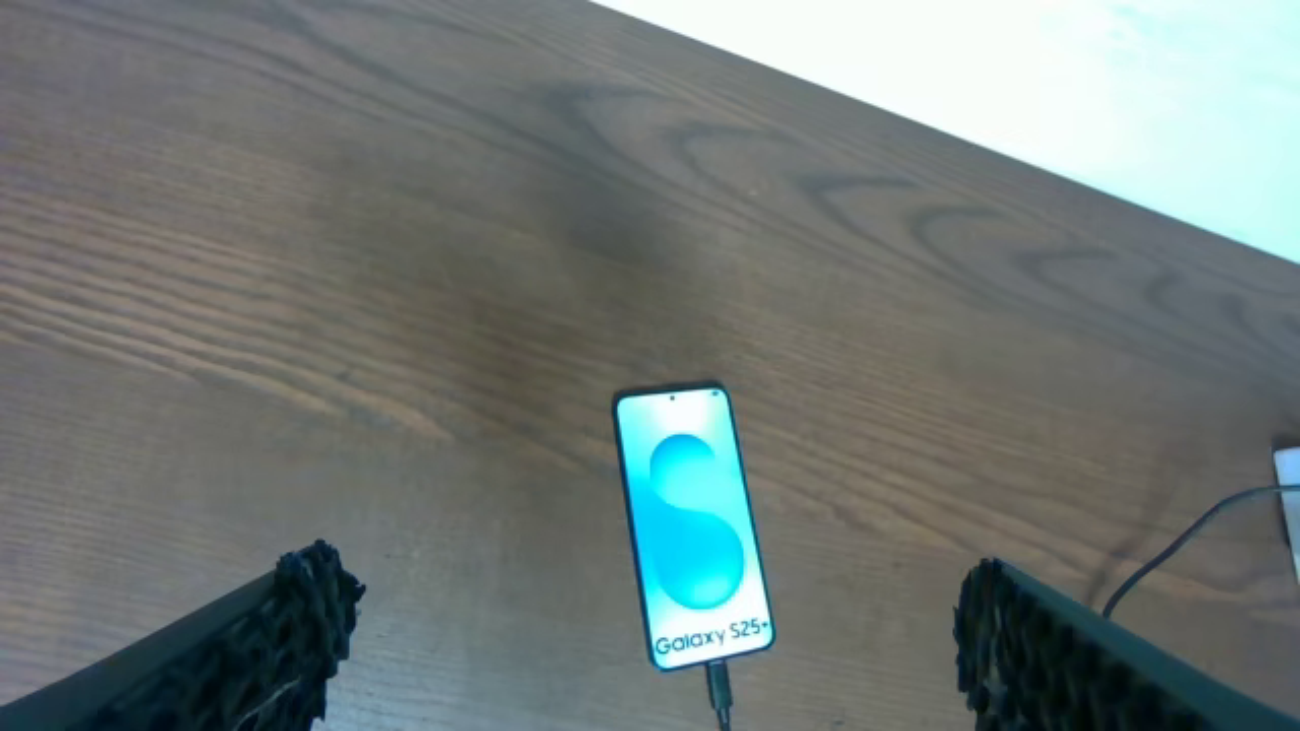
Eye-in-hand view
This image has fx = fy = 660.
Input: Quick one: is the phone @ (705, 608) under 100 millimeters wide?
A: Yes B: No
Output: A
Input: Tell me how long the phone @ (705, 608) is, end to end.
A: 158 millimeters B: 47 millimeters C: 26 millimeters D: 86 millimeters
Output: A
